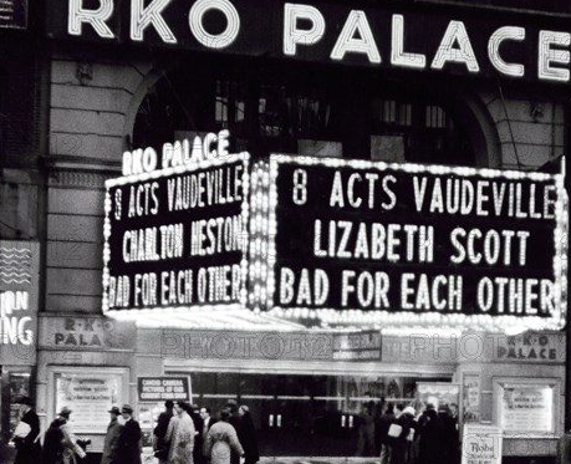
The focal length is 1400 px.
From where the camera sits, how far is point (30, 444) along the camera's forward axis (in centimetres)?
2631

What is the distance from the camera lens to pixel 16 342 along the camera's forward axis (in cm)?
2945

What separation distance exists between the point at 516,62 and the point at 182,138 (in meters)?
8.02

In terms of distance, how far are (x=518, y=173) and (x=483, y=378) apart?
6788mm

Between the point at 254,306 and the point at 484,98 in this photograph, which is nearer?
the point at 254,306

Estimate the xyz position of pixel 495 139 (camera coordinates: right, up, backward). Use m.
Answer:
(4.99, 2.19, -33.24)

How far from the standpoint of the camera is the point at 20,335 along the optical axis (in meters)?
29.5

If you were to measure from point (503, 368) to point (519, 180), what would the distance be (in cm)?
656

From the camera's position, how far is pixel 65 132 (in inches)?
1194

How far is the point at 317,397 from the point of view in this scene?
33.9m

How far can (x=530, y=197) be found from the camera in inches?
1104

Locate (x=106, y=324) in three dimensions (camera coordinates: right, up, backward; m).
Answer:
(-3.89, -2.00, -30.34)

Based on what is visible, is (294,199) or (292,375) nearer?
(294,199)

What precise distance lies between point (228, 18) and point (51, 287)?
280 inches

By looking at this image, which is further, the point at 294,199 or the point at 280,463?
the point at 280,463

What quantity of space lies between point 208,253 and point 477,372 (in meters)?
9.23

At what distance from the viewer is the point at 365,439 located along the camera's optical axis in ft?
113

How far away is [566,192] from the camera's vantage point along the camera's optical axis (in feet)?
99.9

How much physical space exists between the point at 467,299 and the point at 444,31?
25.0 ft

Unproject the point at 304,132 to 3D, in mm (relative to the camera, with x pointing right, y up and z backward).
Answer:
(441, 2351, -33071)

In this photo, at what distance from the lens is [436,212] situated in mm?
27211
